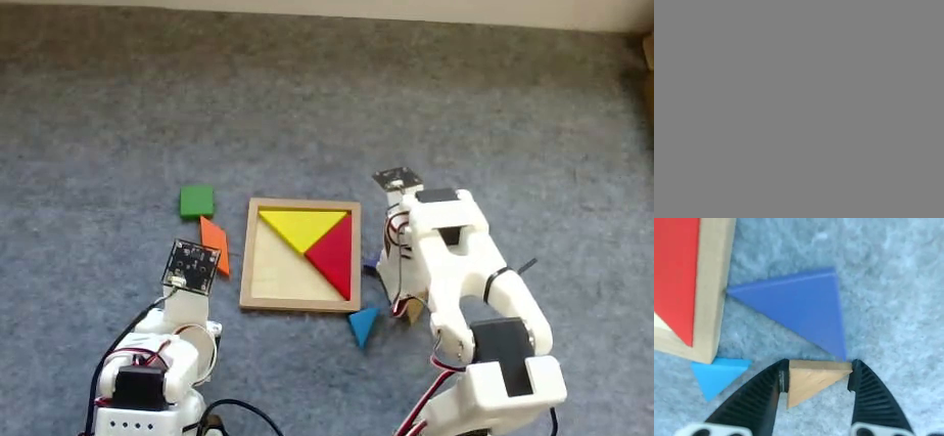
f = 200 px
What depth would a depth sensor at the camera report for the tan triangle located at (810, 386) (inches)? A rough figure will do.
5 inches

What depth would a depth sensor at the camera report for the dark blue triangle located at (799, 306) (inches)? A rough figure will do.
3 inches

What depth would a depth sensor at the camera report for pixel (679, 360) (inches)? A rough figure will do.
5 inches

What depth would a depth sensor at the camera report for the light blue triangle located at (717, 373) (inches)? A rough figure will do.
5 inches

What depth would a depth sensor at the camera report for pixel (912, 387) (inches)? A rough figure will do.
5 inches

